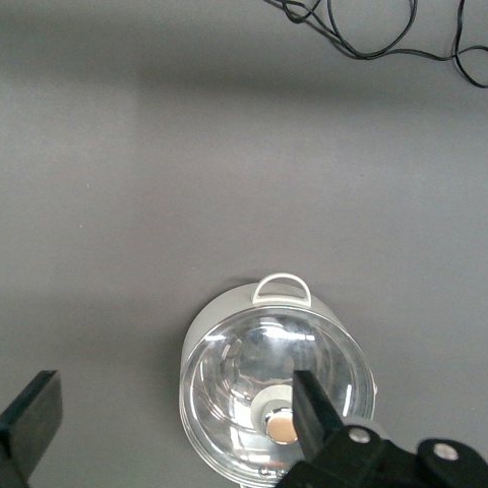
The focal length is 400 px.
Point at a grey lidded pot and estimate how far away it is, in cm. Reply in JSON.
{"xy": [273, 386], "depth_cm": 44.4}
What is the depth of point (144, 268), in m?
0.601
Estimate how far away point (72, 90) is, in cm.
57.2
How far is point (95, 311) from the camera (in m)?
0.612
